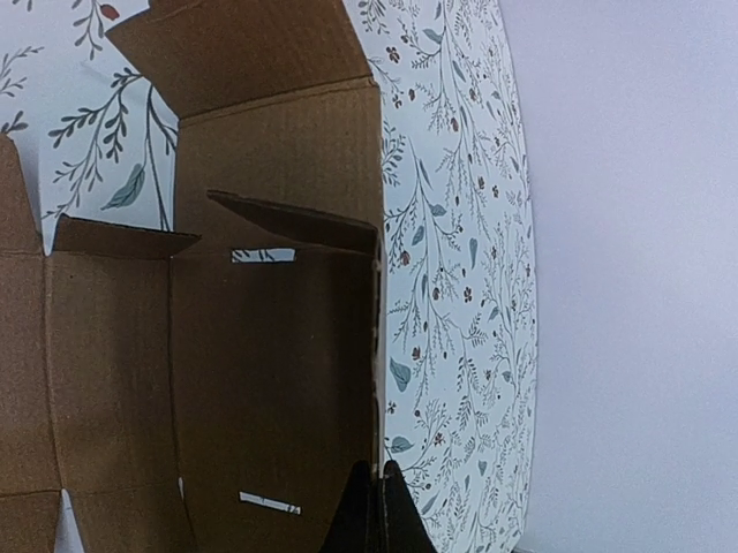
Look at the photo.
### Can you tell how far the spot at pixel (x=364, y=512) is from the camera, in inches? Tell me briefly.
3 inches, roughly.

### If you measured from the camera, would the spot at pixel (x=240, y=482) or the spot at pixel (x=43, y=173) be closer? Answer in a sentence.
I'd say the spot at pixel (x=43, y=173).

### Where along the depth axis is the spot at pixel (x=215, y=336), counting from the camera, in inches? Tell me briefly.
Close to 6 inches.

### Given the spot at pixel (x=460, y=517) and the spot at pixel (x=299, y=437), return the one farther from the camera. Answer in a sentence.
I think the spot at pixel (x=460, y=517).

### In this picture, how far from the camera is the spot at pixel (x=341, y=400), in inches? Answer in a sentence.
It's 5 inches away.

